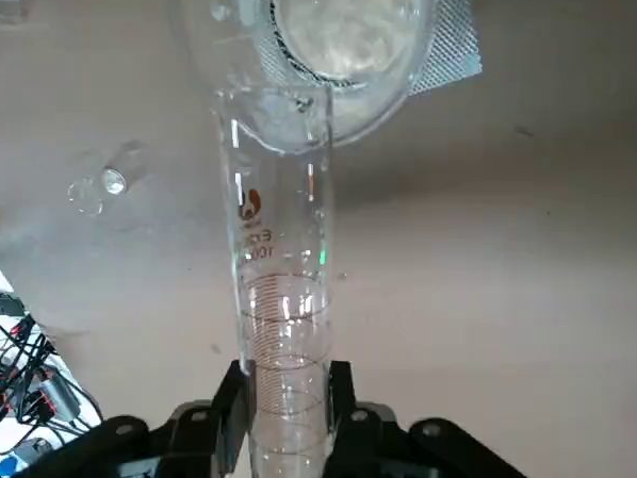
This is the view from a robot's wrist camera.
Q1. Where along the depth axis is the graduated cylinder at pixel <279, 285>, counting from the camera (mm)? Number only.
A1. 128

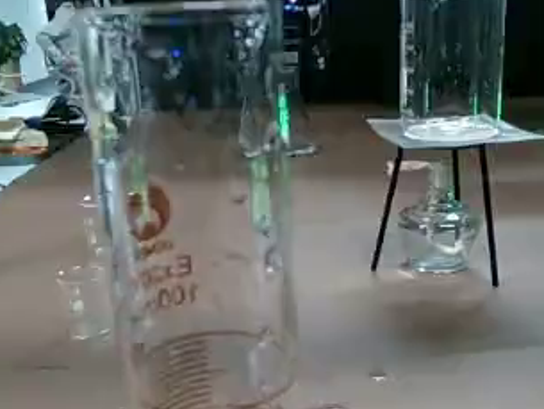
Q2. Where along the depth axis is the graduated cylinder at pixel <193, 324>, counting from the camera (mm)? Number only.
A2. 118

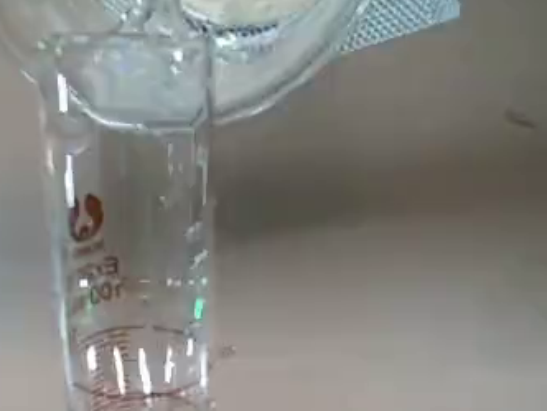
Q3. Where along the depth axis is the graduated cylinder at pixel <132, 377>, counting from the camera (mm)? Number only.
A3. 121

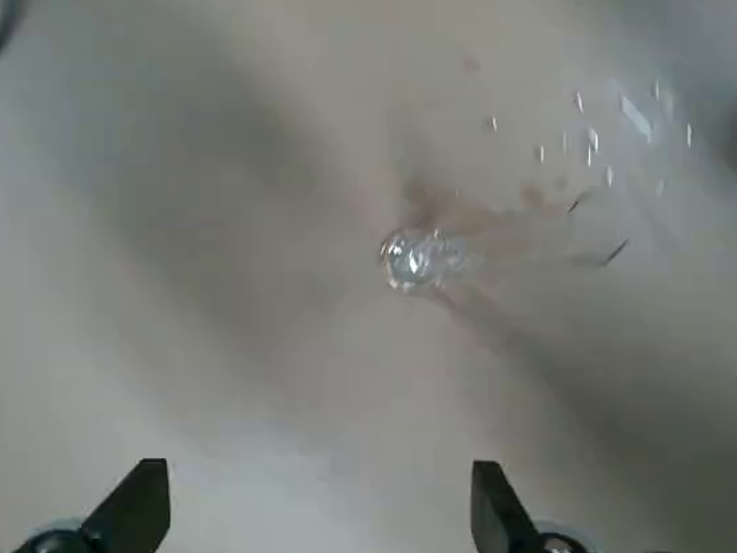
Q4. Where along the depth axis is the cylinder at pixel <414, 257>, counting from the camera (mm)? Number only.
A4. 455

